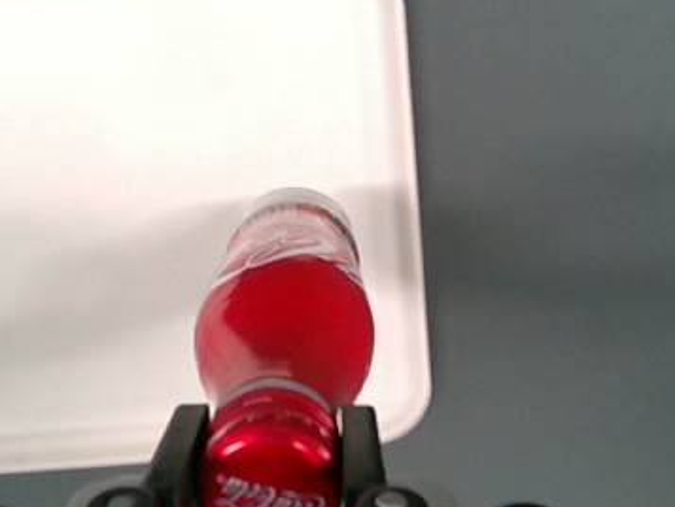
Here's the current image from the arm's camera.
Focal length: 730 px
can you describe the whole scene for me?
a black two-finger gripper is holding a red coca-cola bottle by its cap end. below it is a white tray with rounded corners, sitting on a plain grey surface. there's nothing else on the part of the tray that's in view.

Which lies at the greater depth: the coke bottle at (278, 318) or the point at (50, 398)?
The point at (50, 398)

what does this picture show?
a gripper holding a red coca-cola bottle over a white tray on a grey surface.

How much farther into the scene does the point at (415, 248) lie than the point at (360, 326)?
Roughly 17.8 centimeters

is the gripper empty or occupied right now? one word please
occupied

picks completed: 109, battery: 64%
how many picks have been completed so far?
109 picks

